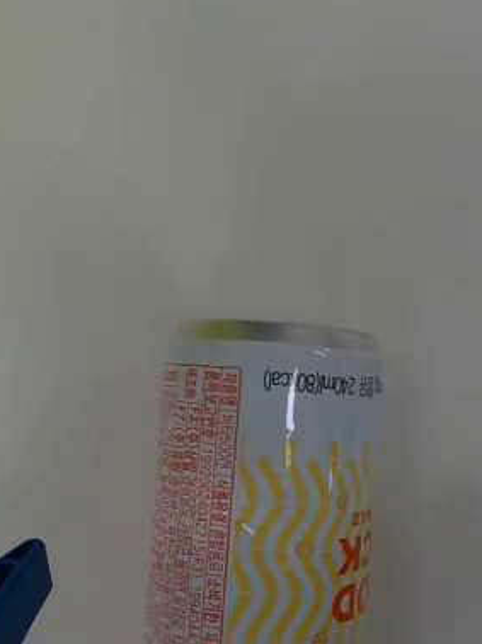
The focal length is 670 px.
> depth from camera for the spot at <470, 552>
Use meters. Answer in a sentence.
In this image, the depth of the spot at <470, 552> is roughly 0.171 m.
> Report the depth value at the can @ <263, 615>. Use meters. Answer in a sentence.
The range from the camera to the can @ <263, 615> is 0.134 m.
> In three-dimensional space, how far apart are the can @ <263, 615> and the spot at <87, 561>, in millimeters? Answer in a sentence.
A string stretched from the can @ <263, 615> to the spot at <87, 561> would measure 72 mm.
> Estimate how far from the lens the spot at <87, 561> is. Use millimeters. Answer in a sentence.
The camera is separated from the spot at <87, 561> by 188 mm.
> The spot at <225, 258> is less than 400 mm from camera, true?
yes
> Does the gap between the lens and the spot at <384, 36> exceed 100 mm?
yes
